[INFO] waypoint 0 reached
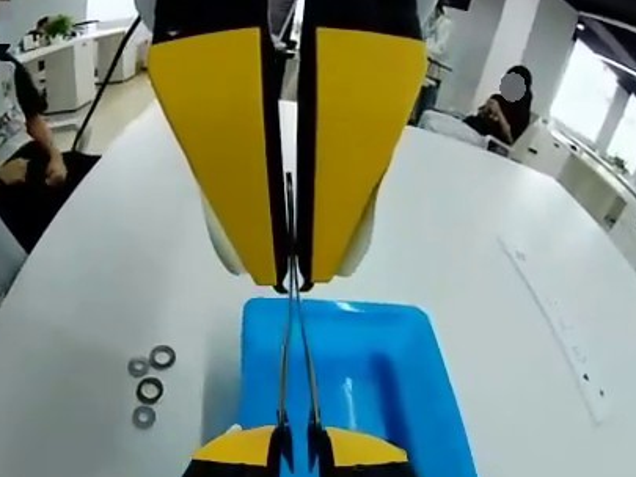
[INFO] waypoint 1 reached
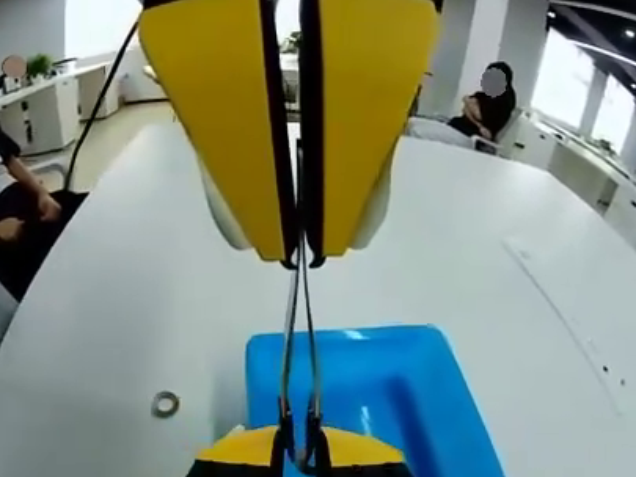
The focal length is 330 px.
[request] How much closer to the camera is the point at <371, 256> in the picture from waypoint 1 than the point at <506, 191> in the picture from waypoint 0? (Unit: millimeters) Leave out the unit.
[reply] 285
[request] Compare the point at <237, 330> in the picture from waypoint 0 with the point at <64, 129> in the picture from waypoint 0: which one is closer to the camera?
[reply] point at <237, 330> in the picture from waypoint 0
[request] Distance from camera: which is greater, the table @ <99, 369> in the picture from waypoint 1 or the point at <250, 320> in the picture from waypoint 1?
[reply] point at <250, 320> in the picture from waypoint 1
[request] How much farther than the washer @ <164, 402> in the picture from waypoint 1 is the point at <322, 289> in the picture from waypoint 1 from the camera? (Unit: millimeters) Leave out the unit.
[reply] 114
